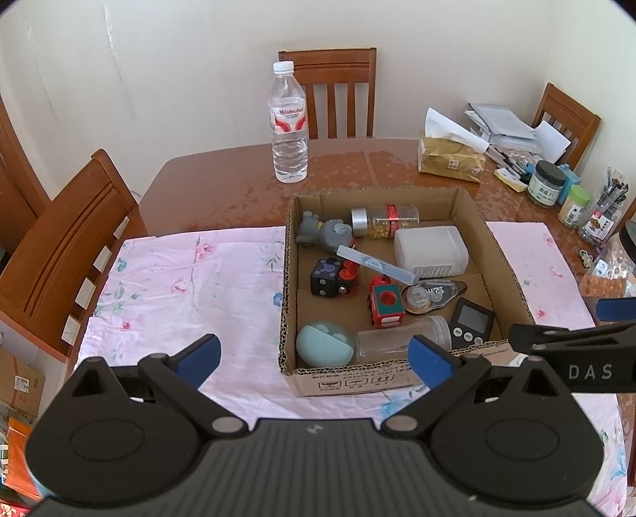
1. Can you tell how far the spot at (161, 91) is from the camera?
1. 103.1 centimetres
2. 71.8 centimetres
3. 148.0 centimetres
1
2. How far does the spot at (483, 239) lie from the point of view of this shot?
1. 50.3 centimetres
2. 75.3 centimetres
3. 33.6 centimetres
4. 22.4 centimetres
3
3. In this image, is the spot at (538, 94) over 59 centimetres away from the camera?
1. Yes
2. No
1
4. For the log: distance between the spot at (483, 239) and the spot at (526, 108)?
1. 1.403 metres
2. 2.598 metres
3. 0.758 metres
1
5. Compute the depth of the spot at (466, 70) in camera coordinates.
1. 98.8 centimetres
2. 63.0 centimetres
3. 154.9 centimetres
1
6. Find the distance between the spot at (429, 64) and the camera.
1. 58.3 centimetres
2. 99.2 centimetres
2
